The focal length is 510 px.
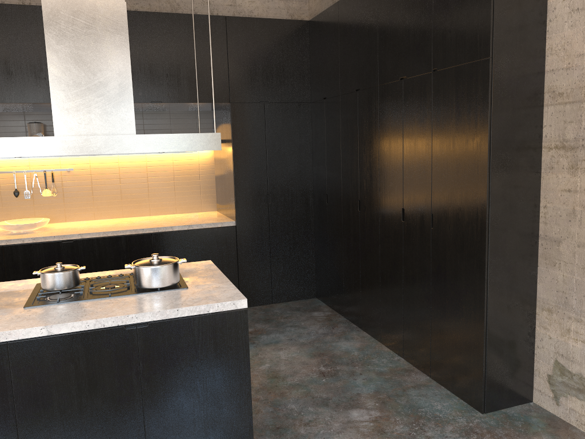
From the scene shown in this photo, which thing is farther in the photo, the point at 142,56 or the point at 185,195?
the point at 185,195

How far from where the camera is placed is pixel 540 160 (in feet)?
10.2

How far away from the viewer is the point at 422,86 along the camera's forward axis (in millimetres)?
3522

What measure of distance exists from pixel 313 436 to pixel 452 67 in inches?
95.7

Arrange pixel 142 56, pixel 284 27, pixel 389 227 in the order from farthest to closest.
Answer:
pixel 284 27
pixel 142 56
pixel 389 227

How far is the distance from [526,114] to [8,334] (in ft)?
9.77

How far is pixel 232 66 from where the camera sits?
5.12m

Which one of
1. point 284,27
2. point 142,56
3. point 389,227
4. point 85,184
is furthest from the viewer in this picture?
point 85,184

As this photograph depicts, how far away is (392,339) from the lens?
4.20 metres

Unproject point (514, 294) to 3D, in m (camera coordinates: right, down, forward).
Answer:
(1.38, 0.47, 3.16)

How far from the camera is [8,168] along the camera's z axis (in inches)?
215

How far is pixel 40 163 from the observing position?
5.56 metres

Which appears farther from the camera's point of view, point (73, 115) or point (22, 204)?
point (22, 204)

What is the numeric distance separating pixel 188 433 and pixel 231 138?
3.31 m

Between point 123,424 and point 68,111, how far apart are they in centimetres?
153

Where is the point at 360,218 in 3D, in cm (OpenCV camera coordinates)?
(61, -1, 458)

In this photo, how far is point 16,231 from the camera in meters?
5.06

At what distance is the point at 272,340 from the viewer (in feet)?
14.9

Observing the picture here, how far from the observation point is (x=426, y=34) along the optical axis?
3.43m

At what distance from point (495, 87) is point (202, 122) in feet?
12.8

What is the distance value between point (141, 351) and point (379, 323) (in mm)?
2474

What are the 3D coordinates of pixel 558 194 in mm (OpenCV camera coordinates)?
(1578, -147, 3006)

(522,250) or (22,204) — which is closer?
(522,250)
